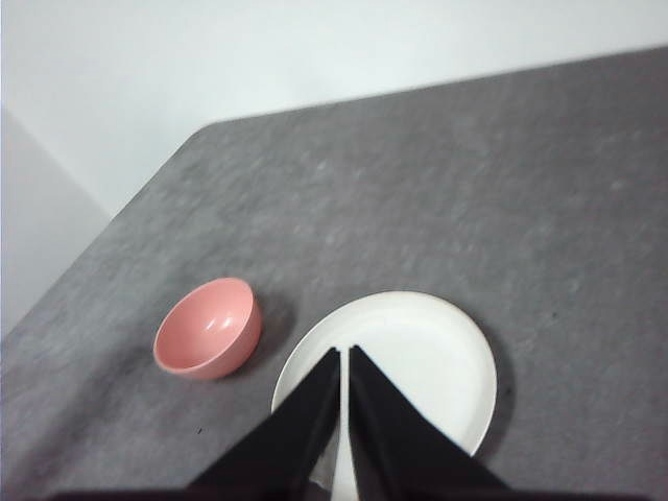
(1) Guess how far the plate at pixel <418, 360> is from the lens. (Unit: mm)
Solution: About 431 mm.
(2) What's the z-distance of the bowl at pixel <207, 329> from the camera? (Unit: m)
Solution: About 0.558 m.
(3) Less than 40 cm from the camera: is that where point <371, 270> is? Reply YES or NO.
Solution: NO.
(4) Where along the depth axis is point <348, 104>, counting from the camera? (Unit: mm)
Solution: About 842 mm.
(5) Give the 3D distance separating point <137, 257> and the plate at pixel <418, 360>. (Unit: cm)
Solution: About 53.0 cm.
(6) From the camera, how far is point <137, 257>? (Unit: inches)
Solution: About 30.1 in.
